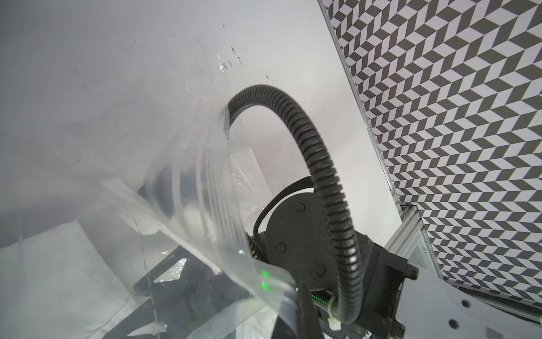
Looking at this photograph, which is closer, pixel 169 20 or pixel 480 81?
pixel 169 20

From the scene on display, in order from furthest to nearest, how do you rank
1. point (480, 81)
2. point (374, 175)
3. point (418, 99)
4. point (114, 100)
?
point (374, 175)
point (418, 99)
point (480, 81)
point (114, 100)

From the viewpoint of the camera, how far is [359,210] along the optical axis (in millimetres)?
497

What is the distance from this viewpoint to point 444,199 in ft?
1.705

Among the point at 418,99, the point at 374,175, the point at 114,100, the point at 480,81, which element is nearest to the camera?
the point at 114,100

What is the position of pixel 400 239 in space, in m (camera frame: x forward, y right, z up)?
(0.553, 0.362, -0.182)

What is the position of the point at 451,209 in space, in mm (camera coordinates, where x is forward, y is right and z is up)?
(521, 481, -93)

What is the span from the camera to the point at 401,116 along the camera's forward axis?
1.602ft

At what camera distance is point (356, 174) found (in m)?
0.502

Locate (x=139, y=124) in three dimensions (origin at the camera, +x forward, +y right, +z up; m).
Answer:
(0.267, -0.194, 0.065)

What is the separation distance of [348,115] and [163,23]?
0.427 meters

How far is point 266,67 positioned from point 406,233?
57.8 centimetres

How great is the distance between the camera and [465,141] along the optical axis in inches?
16.63

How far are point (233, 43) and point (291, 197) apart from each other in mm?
343

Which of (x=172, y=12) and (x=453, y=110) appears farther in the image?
(x=453, y=110)

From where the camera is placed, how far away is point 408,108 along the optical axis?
1.536ft

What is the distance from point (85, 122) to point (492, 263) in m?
0.928

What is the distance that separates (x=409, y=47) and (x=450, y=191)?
357 millimetres

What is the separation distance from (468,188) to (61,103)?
0.782 m

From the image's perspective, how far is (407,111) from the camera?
1.553 feet

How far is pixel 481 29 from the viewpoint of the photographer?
12.86 inches

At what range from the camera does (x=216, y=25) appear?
336mm
